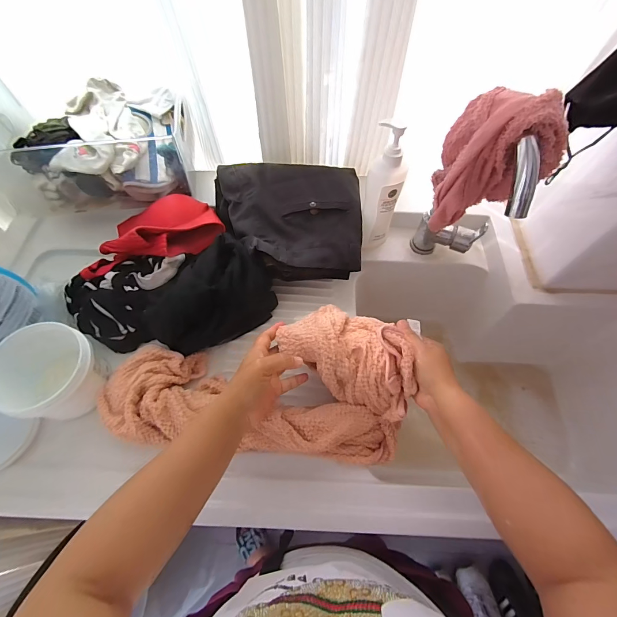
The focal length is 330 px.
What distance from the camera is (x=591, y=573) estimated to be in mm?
288

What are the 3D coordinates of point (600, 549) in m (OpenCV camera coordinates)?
(0.261, 0.216, 0.296)

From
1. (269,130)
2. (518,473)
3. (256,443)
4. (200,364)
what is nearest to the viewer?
(518,473)

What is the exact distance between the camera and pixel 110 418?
46.7 centimetres

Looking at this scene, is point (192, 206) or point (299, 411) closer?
point (299, 411)

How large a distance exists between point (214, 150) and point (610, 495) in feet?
3.233

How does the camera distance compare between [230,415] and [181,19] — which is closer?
[230,415]

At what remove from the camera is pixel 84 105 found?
25.70 inches

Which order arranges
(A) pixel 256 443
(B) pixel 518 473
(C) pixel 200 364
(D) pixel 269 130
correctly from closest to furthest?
(B) pixel 518 473 < (A) pixel 256 443 < (C) pixel 200 364 < (D) pixel 269 130

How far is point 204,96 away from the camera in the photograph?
0.577 meters

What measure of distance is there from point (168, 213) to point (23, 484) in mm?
485

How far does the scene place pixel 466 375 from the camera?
0.702 meters

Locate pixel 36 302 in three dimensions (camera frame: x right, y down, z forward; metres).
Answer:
(-0.444, -0.010, 0.544)

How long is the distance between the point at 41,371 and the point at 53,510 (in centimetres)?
23.0

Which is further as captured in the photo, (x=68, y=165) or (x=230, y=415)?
(x=68, y=165)

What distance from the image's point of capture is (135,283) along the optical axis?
0.552 m

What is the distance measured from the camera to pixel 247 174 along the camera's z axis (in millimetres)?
596

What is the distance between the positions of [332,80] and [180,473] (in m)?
0.581

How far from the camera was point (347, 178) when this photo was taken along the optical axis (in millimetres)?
601

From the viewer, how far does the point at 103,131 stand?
0.616 metres

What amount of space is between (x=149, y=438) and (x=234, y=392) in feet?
0.633

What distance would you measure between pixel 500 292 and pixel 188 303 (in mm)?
532

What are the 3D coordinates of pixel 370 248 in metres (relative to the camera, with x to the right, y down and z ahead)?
(0.120, -0.117, 0.643)
